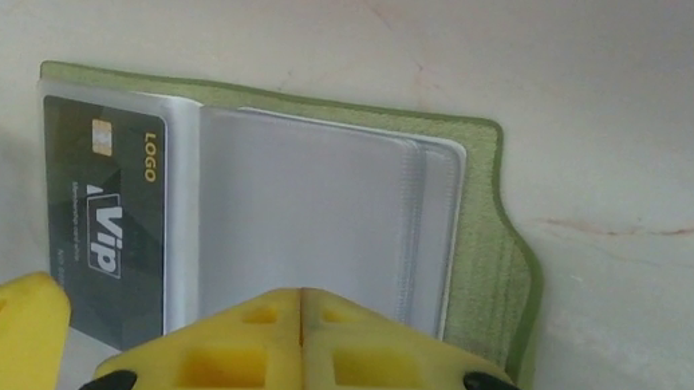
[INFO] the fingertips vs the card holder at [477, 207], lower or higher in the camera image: lower
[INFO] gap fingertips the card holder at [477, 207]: 5.4 centimeters
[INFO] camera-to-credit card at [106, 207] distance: 17.2 centimeters
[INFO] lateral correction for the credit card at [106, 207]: 6.3 centimeters left
